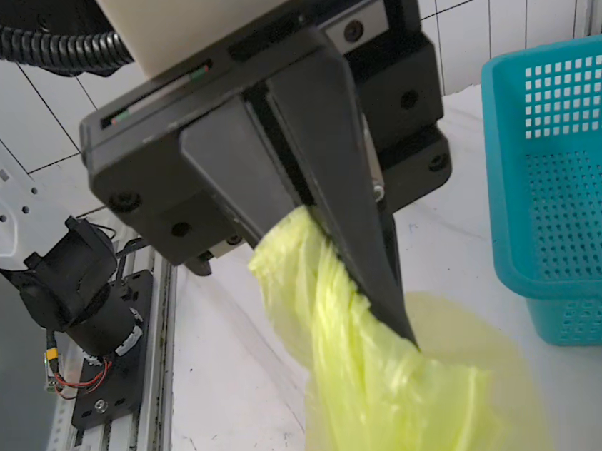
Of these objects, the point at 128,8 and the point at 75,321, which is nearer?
the point at 128,8

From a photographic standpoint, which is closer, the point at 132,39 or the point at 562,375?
the point at 132,39

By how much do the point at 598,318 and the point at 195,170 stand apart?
13.02 inches

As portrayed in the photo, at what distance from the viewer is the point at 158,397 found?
0.49 metres

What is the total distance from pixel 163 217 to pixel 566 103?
0.54m

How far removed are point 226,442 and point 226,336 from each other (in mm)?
119

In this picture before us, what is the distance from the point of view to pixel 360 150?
0.12 m

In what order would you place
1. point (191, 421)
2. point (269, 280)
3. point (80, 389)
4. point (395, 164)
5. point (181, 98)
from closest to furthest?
point (269, 280) → point (181, 98) → point (395, 164) → point (191, 421) → point (80, 389)

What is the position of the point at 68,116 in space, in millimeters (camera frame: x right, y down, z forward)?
(-316, -135, 726)

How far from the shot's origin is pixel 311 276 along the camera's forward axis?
106 mm

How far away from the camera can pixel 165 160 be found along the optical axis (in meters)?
0.14

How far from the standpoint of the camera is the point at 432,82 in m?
0.15

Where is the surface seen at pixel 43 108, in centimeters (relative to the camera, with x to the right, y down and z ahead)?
(-34.2, -14.2, 71.5)

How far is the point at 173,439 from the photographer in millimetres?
443

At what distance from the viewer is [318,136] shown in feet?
0.39

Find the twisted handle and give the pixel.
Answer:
[385,420]

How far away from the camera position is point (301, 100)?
12.4cm

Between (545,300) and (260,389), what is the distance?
27.1 cm
